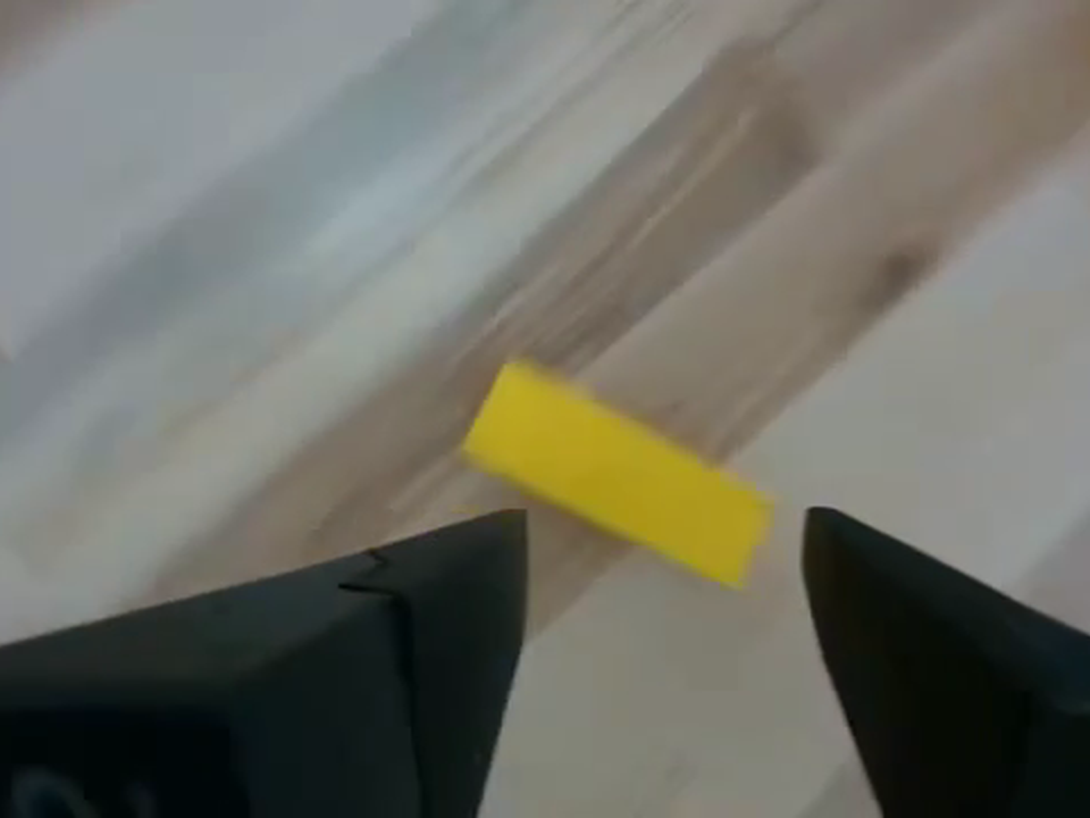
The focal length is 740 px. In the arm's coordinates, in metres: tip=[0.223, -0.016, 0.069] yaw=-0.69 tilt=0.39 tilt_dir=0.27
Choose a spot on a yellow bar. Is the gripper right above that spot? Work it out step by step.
Yellow bar: pixel (616, 476)
Going straight down, the gripper lands at: (581, 491)
Offset right in the image ≈ 0.008 m
Offset up in the image ≈ 0.003 m
Image right, in the arm's axes = (cos(yaw), sin(yaw)) = (cos(-0.69), sin(-0.69)) = (0.771, -0.637)
Image up, in the arm's axes = (-sin(yaw), cos(yaw)) = (0.637, 0.771)
Move = offset right × image right + offset up × image up = 0.008 × (0.771, -0.637) + 0.003 × (0.637, 0.771) = (0.008, -0.003) m
Target = tip + move = (0.223, -0.016) + (0.008, -0.003) = (0.231, -0.019) m
Length of the move = √(0.008² + (-0.003)²) = 0.009 m
Lined up (within 0.02 m)? 0.009 < 0.02, so yes
